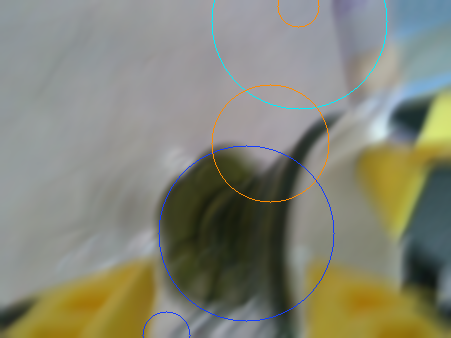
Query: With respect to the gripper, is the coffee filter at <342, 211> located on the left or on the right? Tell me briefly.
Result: Right, no doubt.
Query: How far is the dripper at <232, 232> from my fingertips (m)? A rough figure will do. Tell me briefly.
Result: My estimate: 0.03 m.
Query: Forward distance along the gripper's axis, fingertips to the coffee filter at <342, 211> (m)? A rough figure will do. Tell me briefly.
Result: 0.04 m along the approach axis.
